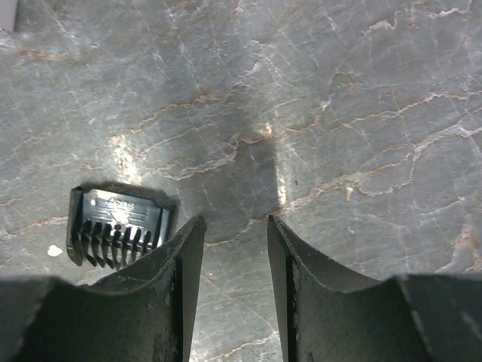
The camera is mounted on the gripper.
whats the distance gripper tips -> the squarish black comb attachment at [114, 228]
Around 61 mm.

